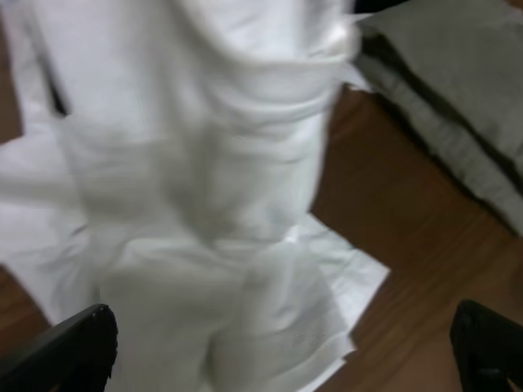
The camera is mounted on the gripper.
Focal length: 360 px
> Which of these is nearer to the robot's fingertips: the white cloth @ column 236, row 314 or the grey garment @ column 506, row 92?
The white cloth.
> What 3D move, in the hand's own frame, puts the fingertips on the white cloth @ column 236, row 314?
0.026 m to the left / 0.097 m down / 0.101 m forward.
